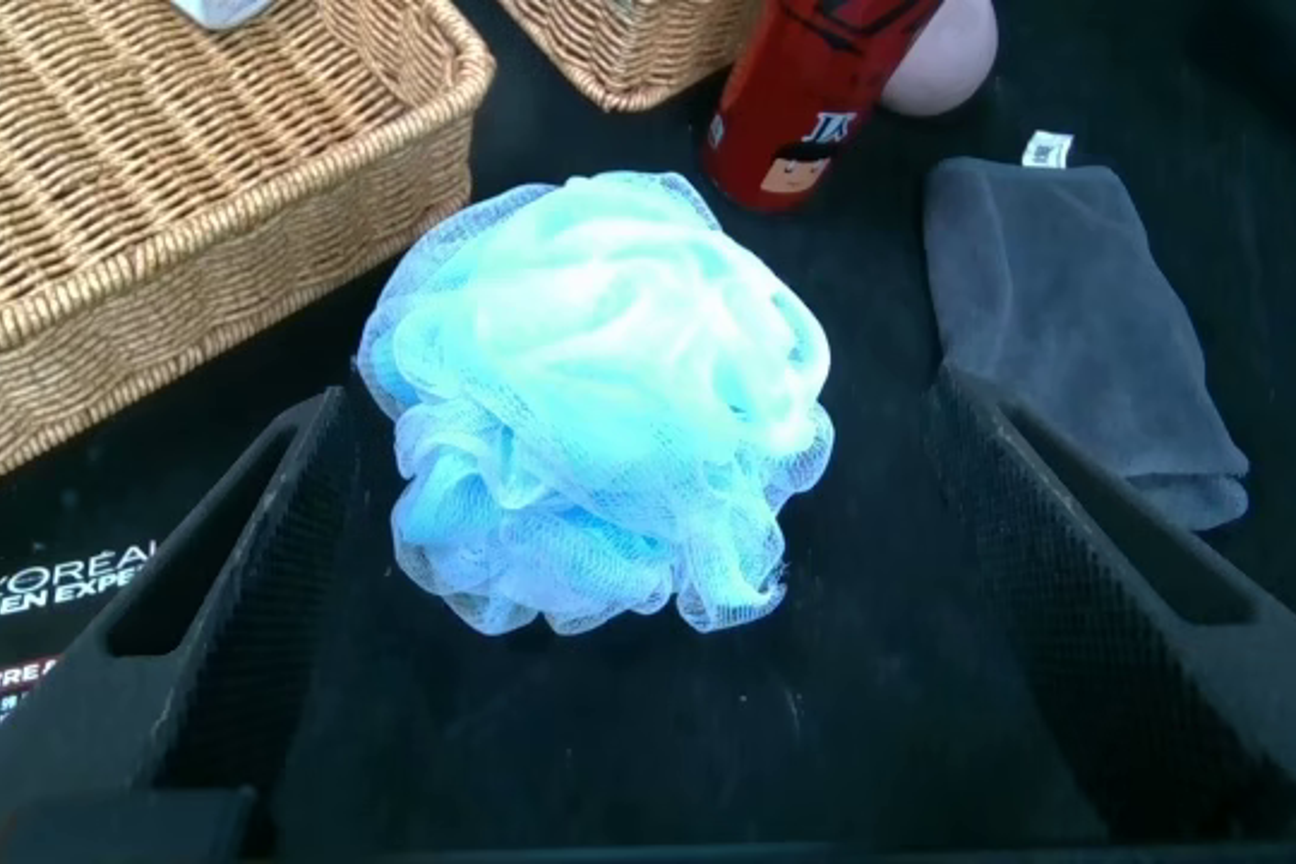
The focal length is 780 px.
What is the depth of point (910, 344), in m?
0.34
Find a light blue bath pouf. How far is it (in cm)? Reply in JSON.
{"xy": [594, 397], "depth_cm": 19.2}
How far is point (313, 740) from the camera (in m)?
0.24
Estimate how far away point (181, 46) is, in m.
0.32
